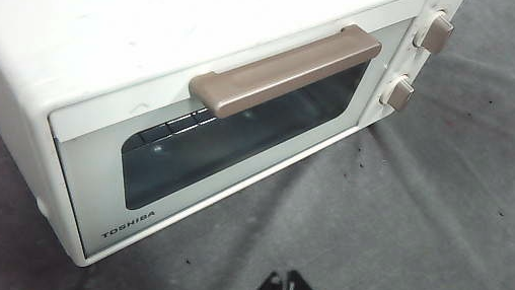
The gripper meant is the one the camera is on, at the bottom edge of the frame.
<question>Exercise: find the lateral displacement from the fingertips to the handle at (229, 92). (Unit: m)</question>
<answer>0.033 metres left</answer>
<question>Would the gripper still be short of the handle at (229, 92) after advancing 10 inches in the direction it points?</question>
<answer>no</answer>
